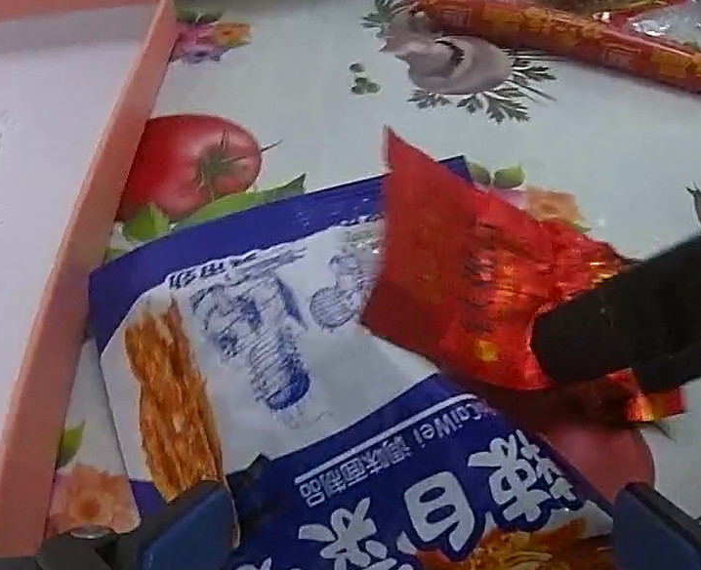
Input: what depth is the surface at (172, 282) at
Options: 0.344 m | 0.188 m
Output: 0.188 m
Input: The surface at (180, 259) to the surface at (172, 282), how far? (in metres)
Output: 0.007 m
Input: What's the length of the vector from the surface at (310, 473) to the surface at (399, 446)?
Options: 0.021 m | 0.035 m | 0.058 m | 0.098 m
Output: 0.021 m
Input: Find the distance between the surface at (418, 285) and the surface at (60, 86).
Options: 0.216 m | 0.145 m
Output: 0.216 m
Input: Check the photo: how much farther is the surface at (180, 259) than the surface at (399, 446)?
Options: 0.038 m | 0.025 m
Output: 0.038 m
